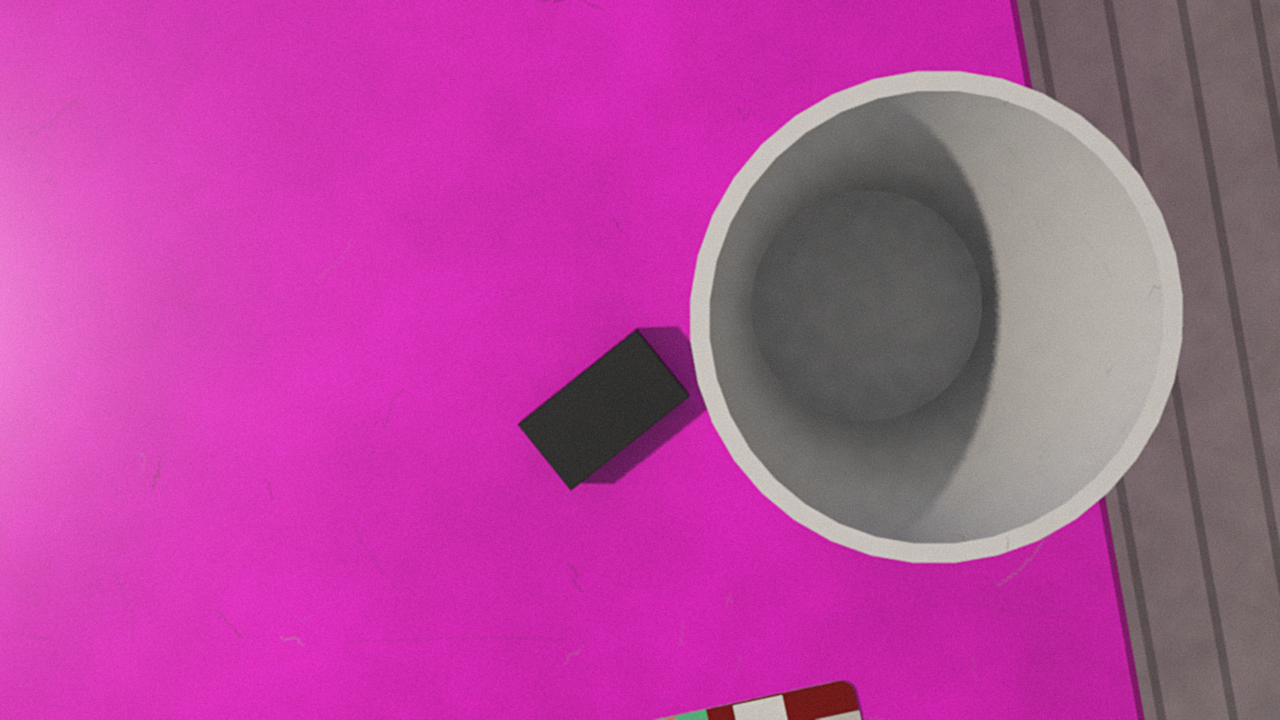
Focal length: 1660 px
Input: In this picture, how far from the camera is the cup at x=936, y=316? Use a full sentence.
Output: The distance from the camera to the cup at x=936, y=316 is 34.5 centimeters.
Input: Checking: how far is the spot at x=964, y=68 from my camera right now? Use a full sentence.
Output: Looking through the camera, the spot at x=964, y=68 is about 34.6 centimeters away.
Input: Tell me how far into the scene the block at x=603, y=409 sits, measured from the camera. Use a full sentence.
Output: From the look of it, the block at x=603, y=409 is 33.8 centimeters from the camera.
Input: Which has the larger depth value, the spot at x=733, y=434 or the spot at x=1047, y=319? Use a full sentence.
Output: Between the spot at x=733, y=434 and the spot at x=1047, y=319, the greater distance from the camera belongs to the spot at x=1047, y=319.
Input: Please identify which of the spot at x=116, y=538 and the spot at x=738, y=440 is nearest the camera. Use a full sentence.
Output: Of the spot at x=738, y=440 and the spot at x=116, y=538, the one nearer the lens is the spot at x=738, y=440.
